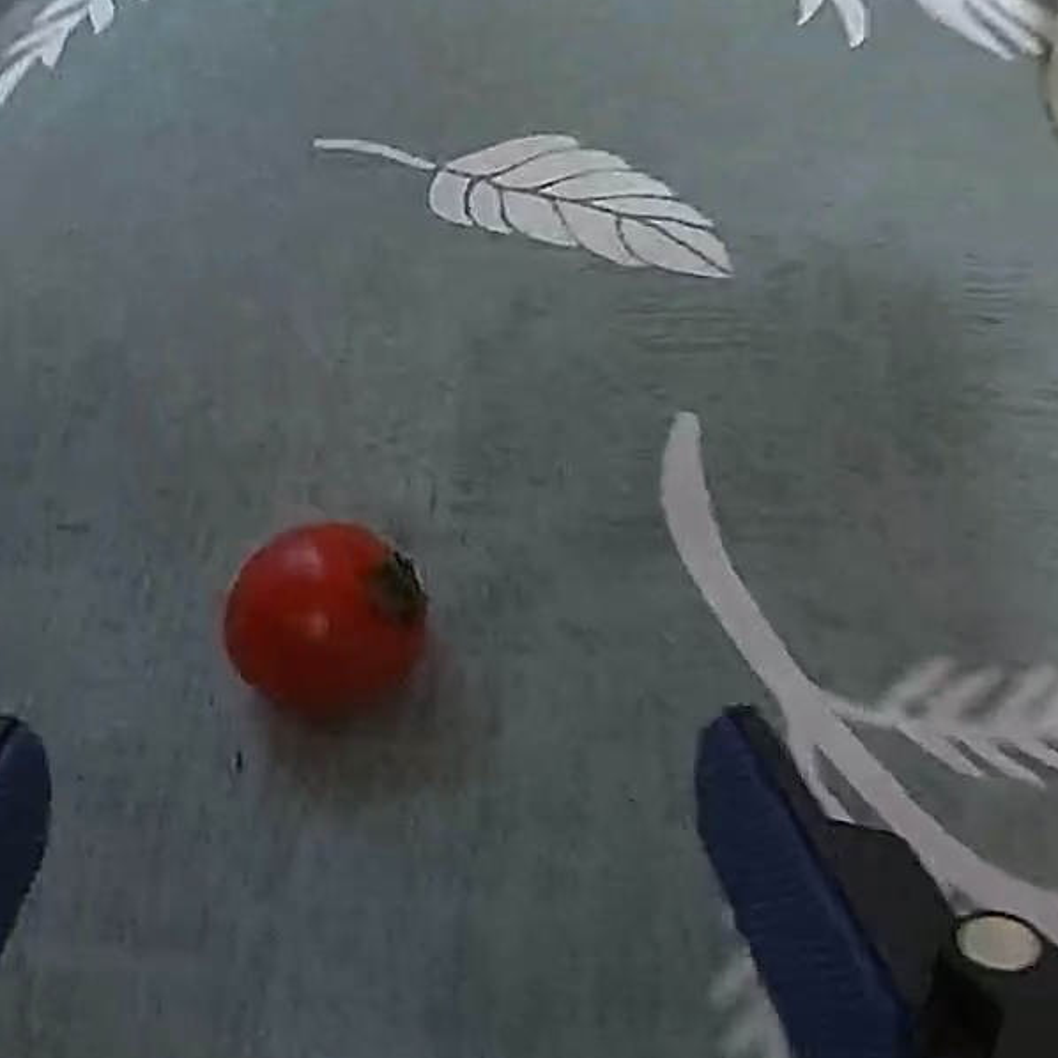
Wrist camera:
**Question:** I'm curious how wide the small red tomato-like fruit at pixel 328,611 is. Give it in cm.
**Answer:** 2.9 centimeters

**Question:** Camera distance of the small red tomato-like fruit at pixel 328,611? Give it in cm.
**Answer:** 15.1 centimeters

